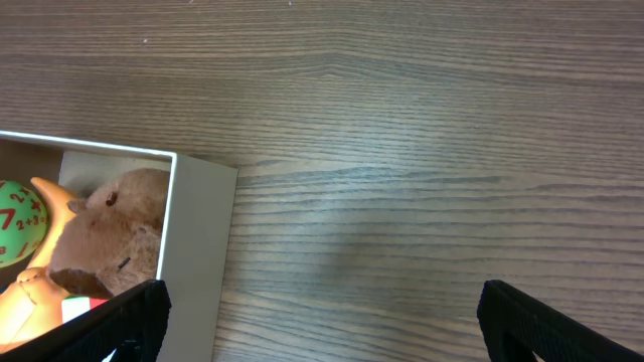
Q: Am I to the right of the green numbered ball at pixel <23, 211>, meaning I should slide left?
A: Yes.
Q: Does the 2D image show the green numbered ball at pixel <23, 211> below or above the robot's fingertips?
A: Above.
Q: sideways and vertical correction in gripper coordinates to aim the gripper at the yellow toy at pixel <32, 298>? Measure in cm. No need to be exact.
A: Left 22 cm, down 12 cm.
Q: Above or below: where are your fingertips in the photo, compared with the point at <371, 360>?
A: Above.
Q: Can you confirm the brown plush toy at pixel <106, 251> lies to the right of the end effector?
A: No.
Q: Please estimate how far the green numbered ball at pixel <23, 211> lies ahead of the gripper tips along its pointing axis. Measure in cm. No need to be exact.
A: About 13 cm.
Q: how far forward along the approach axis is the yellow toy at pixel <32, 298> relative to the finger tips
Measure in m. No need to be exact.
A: About 0.12 m.
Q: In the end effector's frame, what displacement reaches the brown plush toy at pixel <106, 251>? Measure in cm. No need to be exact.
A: Left 13 cm, down 5 cm, forward 9 cm.
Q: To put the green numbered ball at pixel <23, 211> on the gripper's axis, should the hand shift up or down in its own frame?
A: Down.
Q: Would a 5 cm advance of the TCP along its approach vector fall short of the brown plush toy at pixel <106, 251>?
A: Yes.
